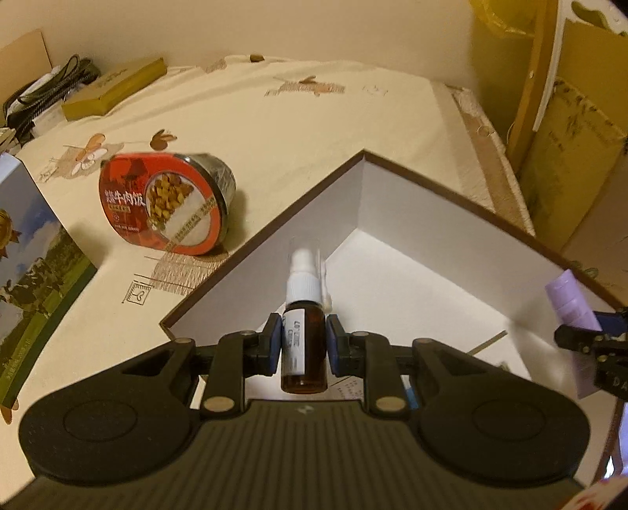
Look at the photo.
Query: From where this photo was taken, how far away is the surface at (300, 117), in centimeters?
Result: 58 centimeters
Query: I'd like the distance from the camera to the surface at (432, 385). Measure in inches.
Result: 3 inches
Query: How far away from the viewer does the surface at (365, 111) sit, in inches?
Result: 23 inches
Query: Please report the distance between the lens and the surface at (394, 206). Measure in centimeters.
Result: 31 centimeters
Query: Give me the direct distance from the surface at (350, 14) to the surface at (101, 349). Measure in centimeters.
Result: 98 centimeters
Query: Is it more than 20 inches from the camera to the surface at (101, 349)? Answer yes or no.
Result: no
